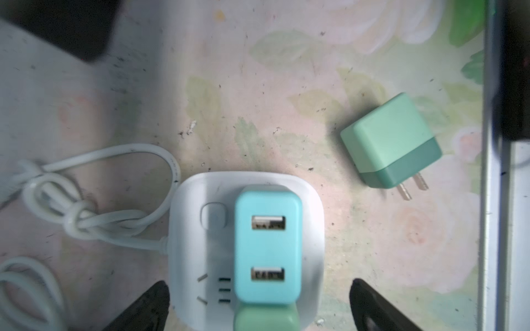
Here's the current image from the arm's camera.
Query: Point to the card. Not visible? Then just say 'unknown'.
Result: unknown
Query: Locate the seated teal plug and estimate the distance from the camera (cm). Not visible? Then just say 'unknown'.
Result: [269, 246], 6.7 cm
